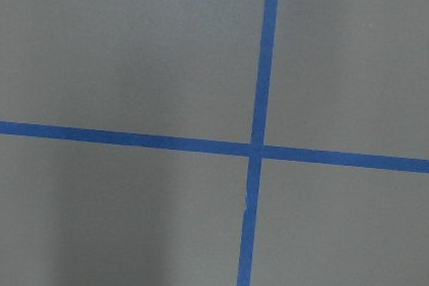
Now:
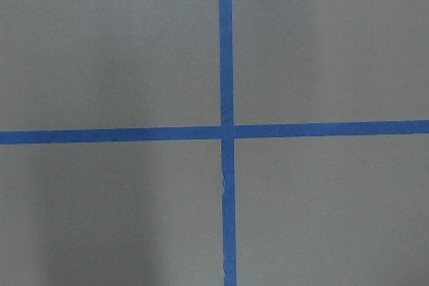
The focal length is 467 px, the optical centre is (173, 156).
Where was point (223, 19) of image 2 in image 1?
[265, 39]
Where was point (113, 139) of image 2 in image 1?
[142, 145]
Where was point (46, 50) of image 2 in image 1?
[87, 49]
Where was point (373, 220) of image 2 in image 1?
[391, 255]
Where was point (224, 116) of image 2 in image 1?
[255, 135]
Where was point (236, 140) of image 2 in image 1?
[264, 160]
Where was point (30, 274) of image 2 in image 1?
[45, 267]
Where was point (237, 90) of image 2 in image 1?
[270, 110]
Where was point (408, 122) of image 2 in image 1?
out of view
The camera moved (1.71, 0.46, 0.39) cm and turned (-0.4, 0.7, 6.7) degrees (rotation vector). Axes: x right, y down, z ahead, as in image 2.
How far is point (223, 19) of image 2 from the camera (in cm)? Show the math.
Match in image 1: (265, 39)
Lens distortion: small
Corrected for the turn = (265, 39) rotated by (0.4, -0.7, -6.7) degrees = (245, 26)
Parallax in x = 245 − 223 = 22 px
Pixels from centre = 245 − 173 = 72 px
Depth = (focal length × move right − pixels from centre × move ahead) / parallax = (467 × 1.71 − 72 × 0.39) / 22 = (798.57 − 28.08) / 22 = 770.49 / 22 = 35.0 cm
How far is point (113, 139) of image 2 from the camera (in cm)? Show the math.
Match in image 1: (142, 145)
Lens distortion: small
Corrected for the turn = (142, 145) rotated by (0.4, -0.7, -6.7) degrees = (135, 146)
Parallax in x = 135 − 113 = 22 px
Pixels from centre = 135 − 173 = -38 px
Depth = (focal length × move right − pixels from centre × move ahead) / parallax = (467 × 1.71 − (-38) × 0.39) / 22 = (798.57 − (-14.82)) / 22 = 813.39 / 22 = 37.0 cm
